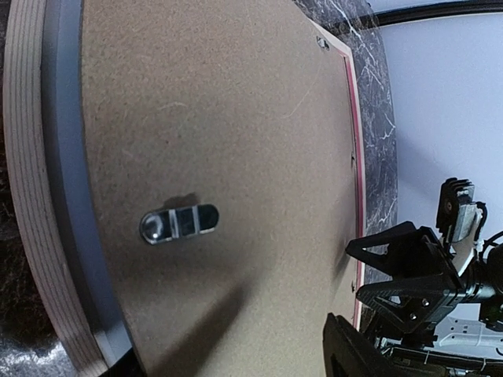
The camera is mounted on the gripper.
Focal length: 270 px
fingertips to the brown board at 217,104	1 cm left, 7 cm up and 6 cm forward.
